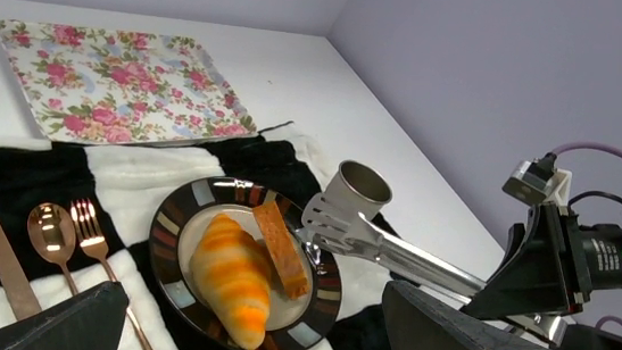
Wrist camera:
Query: When the small cup near (355, 186) is spotted after the orange-golden curved croissant near (229, 264) during a straight side-to-side glance across the photo, toward which side, right or left, is the glance moving?
Result: Right
Query: If you scanned the image starting at its left edge, which would you reach last, the small cup near (355, 186) or the orange-golden curved croissant near (229, 264)?
Result: The small cup
